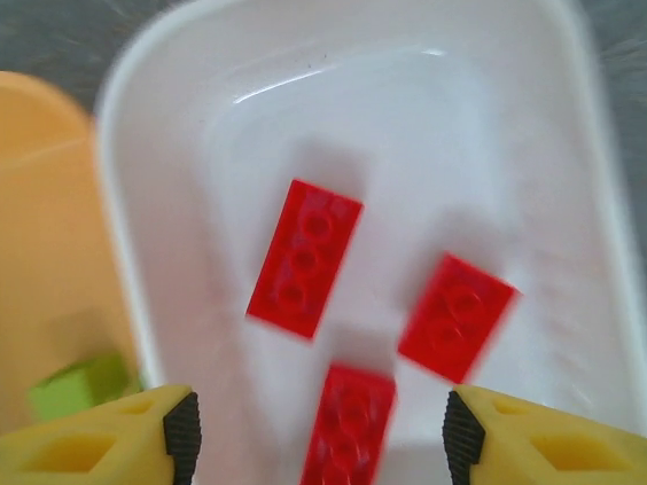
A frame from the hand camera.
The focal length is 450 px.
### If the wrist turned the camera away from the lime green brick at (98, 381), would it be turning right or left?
right

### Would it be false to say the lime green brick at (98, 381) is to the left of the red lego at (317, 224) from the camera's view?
no

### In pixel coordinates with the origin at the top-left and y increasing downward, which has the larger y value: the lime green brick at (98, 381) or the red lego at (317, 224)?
the lime green brick

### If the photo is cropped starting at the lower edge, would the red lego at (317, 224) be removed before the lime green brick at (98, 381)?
no

